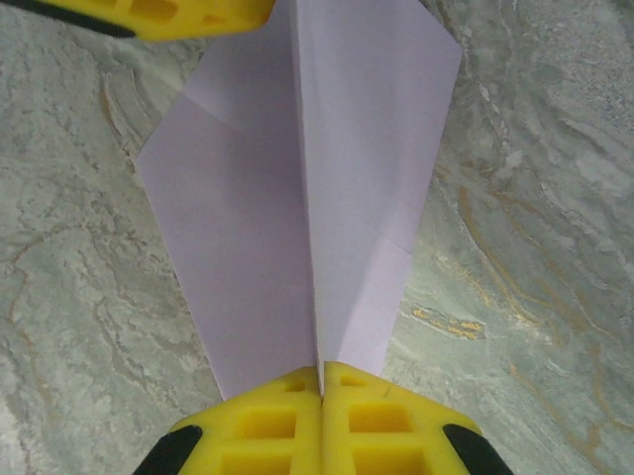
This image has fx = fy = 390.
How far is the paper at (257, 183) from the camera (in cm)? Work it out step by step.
Actual span ≈ 9.6 cm
Edges: (141, 155), (417, 222)
Apparent span = √((417 − 141)² + (222 − 155)²) = 284 px
Distance from the camera = focal length × actual span / apparent span = 390 × 9.6 / 284 = 13.2 cm
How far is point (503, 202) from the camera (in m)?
0.141
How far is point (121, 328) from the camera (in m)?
0.110
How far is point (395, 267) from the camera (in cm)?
12.5
